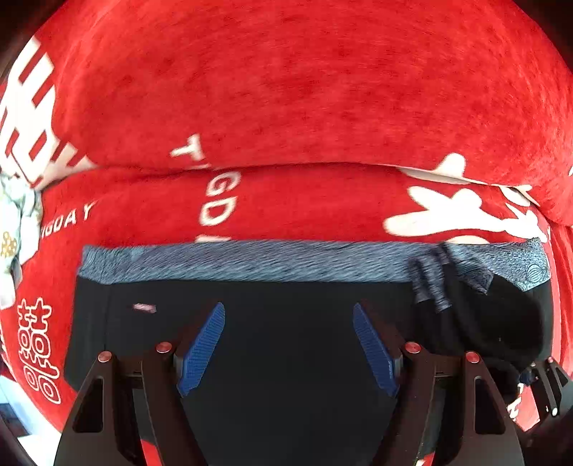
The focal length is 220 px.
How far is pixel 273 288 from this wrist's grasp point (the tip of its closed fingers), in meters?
0.029

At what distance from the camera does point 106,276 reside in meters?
0.166

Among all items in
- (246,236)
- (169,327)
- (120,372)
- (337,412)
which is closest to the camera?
(120,372)

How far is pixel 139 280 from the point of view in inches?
6.42

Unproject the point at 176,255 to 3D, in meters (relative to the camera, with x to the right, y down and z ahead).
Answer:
(-0.094, 0.009, 0.169)

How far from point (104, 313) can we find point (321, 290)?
20.0cm

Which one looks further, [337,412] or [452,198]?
[452,198]

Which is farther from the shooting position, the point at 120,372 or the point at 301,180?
the point at 301,180

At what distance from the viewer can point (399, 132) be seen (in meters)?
0.121

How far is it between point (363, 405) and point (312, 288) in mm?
94

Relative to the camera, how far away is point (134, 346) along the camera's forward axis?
0.133 meters

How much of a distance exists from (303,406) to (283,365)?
3.2cm

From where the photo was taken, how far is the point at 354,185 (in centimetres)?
18.3

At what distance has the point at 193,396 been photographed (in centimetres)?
11.9

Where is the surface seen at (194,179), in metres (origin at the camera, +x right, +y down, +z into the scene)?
(-0.086, -0.059, 0.185)

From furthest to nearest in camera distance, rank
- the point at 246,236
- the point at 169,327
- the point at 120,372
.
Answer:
the point at 246,236, the point at 169,327, the point at 120,372

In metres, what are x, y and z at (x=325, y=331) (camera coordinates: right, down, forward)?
(0.025, 0.059, 0.142)

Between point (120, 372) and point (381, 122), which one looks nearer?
point (120, 372)

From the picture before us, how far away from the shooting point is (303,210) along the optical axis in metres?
0.179

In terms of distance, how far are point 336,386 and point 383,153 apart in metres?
0.163

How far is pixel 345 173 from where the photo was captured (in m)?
0.183

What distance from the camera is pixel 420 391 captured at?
0.050 meters

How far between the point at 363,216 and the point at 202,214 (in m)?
0.139

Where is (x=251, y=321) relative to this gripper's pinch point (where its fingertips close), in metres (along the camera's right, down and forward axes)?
(-0.025, 0.019, 0.016)

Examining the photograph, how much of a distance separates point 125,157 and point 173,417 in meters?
0.196

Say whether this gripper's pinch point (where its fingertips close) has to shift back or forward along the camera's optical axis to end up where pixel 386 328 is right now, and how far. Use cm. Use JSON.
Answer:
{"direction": "back", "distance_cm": 4.3}

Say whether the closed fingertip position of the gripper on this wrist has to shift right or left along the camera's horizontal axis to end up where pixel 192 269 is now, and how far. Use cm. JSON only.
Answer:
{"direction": "left", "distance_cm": 7.6}
